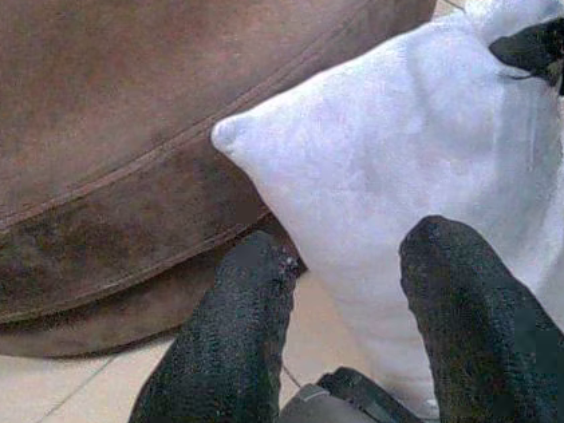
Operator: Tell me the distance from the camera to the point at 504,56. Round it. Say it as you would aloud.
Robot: thirty-six centimetres
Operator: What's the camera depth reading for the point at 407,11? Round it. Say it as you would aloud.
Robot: forty-five centimetres
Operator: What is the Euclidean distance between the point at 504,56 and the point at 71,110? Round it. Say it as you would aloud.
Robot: twenty-eight centimetres
